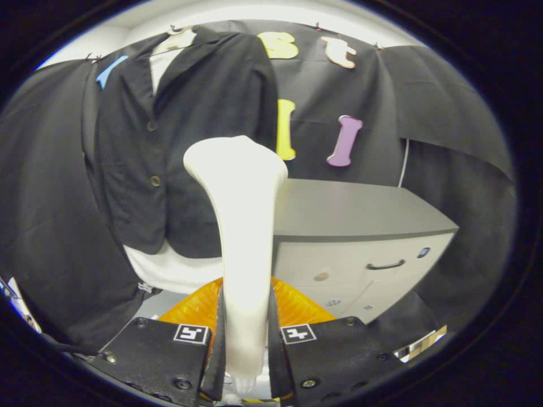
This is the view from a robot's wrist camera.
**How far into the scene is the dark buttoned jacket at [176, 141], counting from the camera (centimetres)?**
21.5 cm

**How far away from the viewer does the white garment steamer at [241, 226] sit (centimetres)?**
11.6 cm

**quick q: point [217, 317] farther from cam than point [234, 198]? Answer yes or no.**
no

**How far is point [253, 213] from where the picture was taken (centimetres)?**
12.1 cm

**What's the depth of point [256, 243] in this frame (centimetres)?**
11.5 cm

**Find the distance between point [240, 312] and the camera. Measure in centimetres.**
9.0 cm

